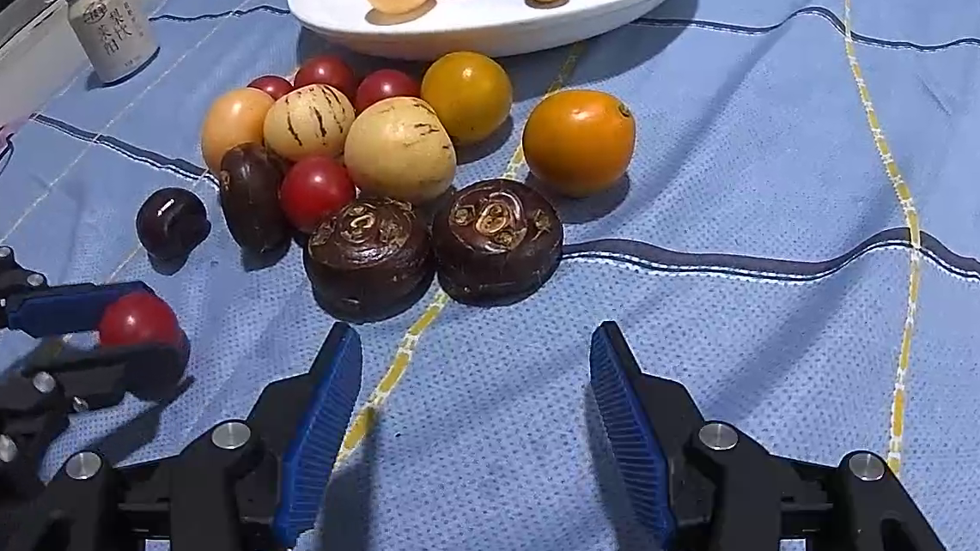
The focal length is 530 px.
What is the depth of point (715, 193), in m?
0.176
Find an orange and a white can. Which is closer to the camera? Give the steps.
Orange: at (577, 136), depth ≈ 16.8 cm
White can: at (114, 35), depth ≈ 34.8 cm
Depths: 16.8 < 34.8
Answer: orange
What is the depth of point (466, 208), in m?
0.168
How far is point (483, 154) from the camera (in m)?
0.216
